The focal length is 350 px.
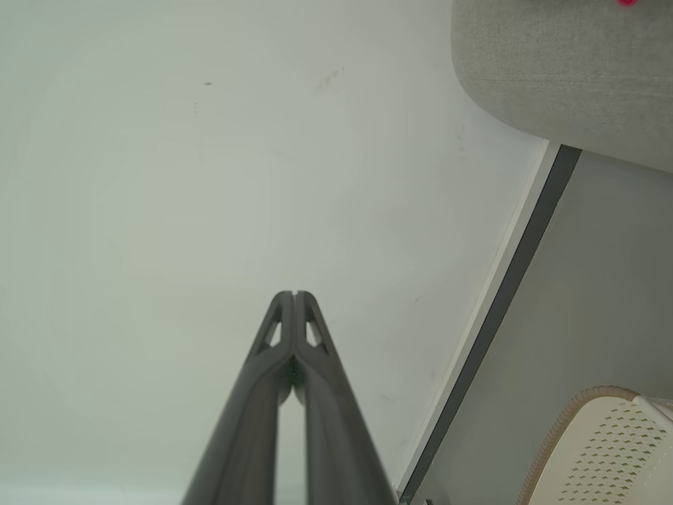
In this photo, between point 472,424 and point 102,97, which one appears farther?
point 472,424

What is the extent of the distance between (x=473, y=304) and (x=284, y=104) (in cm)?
51.0

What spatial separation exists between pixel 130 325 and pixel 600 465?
75.6 cm

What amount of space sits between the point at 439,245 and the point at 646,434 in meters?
0.369

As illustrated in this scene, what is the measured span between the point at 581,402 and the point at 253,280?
1.612ft

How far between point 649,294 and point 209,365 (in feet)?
2.405

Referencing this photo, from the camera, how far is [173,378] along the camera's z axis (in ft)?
2.234

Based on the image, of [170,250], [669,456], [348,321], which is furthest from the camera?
[348,321]

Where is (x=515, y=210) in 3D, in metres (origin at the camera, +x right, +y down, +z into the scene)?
(0.308, -0.071, 0.632)

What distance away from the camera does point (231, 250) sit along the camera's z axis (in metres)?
0.584

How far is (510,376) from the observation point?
70.6 cm

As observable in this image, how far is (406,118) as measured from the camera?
54.1 cm

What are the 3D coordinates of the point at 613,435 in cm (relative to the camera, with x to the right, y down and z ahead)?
(31.6, 20.9, 39.5)

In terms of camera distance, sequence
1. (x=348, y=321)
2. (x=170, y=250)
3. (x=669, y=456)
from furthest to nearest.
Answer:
(x=348, y=321) → (x=170, y=250) → (x=669, y=456)

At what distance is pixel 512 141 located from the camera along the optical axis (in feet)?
1.904

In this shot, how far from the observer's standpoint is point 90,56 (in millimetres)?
437

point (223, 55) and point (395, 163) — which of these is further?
point (395, 163)

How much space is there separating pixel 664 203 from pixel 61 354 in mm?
1032

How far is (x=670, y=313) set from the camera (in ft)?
1.488

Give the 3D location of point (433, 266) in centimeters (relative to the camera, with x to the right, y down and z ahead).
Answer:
(17.6, 2.8, 65.4)

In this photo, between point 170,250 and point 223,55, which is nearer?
point 223,55

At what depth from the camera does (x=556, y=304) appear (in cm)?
62.5

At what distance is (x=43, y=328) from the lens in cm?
58.4
